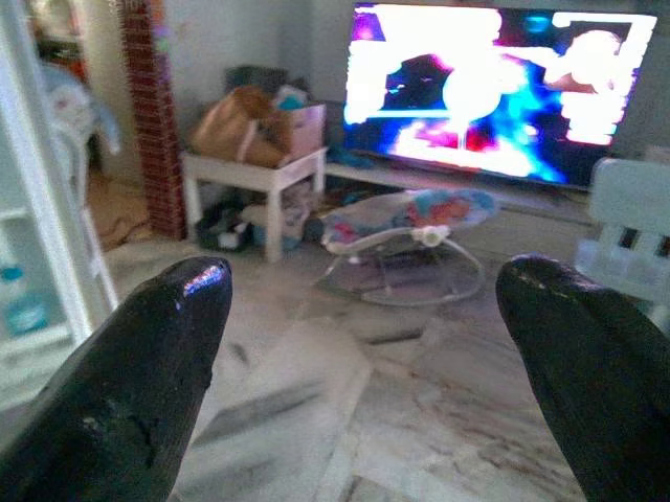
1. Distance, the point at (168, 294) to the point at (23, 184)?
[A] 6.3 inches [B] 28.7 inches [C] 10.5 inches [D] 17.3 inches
B
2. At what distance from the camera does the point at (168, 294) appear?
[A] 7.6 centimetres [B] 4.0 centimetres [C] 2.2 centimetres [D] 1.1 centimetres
A
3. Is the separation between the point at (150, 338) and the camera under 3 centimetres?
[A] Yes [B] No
B
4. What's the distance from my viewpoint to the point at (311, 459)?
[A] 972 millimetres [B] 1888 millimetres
A
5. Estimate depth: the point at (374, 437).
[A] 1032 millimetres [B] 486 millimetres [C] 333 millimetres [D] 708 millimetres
A
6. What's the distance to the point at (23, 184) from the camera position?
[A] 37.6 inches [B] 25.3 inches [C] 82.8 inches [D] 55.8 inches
B
